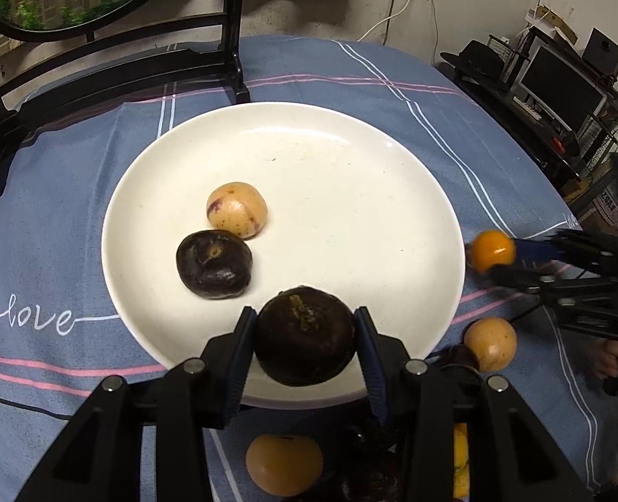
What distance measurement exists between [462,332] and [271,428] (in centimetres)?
15.0

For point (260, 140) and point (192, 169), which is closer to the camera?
point (192, 169)

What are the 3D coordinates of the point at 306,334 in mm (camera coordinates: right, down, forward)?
(-1, 31, 103)

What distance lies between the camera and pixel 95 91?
0.228 metres

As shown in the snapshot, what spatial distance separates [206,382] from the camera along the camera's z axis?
7.4 centimetres

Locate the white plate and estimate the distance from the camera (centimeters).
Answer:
[419,170], 22.8 centimeters

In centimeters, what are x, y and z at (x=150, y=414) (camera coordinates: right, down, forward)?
(-4.5, 4.8, 6.3)

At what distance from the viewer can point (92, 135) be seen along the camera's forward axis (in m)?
0.233

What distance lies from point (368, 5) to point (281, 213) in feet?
3.450

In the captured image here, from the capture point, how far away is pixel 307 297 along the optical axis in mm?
114

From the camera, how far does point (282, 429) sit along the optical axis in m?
0.139

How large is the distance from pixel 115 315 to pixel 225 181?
0.440ft

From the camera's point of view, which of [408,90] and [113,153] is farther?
[408,90]

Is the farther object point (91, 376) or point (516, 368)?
point (516, 368)

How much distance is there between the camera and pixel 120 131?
0.787ft

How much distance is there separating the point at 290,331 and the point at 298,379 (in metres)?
0.021

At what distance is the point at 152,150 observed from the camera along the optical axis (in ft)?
0.626

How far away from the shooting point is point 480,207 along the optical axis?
25.5 cm
